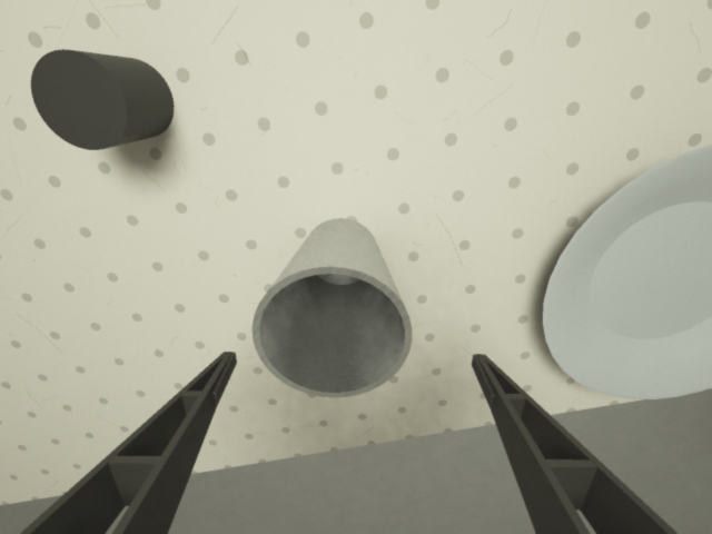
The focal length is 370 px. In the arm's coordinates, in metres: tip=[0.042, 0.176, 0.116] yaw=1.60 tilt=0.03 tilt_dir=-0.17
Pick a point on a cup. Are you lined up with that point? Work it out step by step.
Cup: at (334, 316)
Going straight down, the gripper lands at: (356, 257)
Gap right in the image ~ -0.012 m
Gap up in the image ~ -0.023 m
Image right, in the arm's axes = (cos(yaw), sin(yaw)) = (cos(1.60), sin(1.60)) = (-0.029, 1.000)
Image up, in the arm's axes = (-sin(yaw), cos(yaw)) = (-1.000, -0.029)
Move = gap right * image right + gap up * image up = -0.012 * (-0.029, 1.000) + (-0.023) * (-1.000, -0.029) = (0.023, -0.011) m
Target = tip + move = (0.042, 0.176) + (0.023, -0.011) = (0.065, 0.165) m
Distance to move = sqrt(0.023**2 + (-0.011)**2) = 0.025 m
Lined up (within 0.02 m)? 0.025 >= 0.02, so no
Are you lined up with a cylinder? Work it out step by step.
Cylinder: at (100, 98)
Going straight down, the gripper lands at: (356, 257)
Gap right in the image ~ -0.105 m
Gap up in the image ~ 0.089 m
Image right, in the arm's axes = (cos(yaw), sin(yaw)) = (cos(1.60), sin(1.60)) = (-0.029, 1.000)
Image up, in the arm's axes = (-sin(yaw), cos(yaw)) = (-1.000, -0.029)
Move = gap right * image right + gap up * image up = -0.105 * (-0.029, 1.000) + 0.089 * (-1.000, -0.029) = (-0.086, -0.108) m
Target = tip + move = (0.042, 0.176) + (-0.086, -0.108) = (-0.044, 0.068) m
Distance to move = sqrt((-0.086)**2 + (-0.108)**2) = 0.138 m
Lined up (within 0.02 m)? 0.138 >= 0.02, so no
